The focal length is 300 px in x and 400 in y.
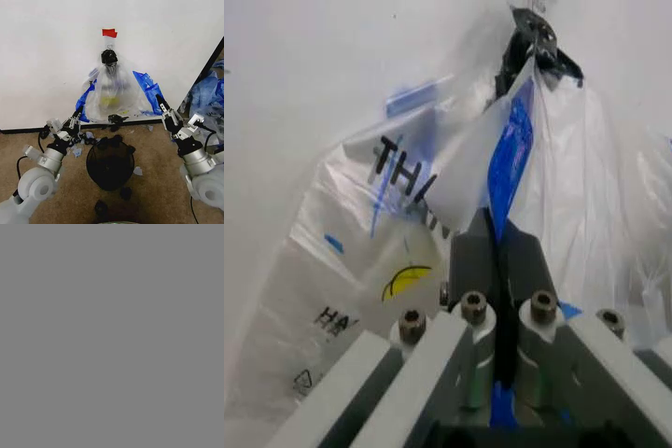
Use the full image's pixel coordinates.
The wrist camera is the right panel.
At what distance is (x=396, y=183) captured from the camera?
12.36 inches

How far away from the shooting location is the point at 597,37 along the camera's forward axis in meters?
0.39

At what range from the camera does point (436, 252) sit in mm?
336

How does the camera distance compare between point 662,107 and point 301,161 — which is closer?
point 301,161

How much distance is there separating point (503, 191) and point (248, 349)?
11.77 inches

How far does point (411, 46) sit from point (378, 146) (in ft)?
0.27

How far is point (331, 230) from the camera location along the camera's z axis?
0.30 metres

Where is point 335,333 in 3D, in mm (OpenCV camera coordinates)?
(-116, 85, 316)

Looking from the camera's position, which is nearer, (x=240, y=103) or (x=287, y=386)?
(x=240, y=103)

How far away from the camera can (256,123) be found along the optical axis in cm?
27.0

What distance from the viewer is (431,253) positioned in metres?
0.33

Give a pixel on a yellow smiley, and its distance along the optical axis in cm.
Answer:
(406, 281), 33.0 cm

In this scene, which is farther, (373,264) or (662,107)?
(662,107)

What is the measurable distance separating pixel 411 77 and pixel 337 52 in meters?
0.07

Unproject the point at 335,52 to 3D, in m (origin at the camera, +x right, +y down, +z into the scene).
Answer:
(-0.100, -0.114, 0.273)

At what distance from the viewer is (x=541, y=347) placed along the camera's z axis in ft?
0.25

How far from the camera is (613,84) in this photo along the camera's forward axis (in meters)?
0.43

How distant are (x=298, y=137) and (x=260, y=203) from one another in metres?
0.06
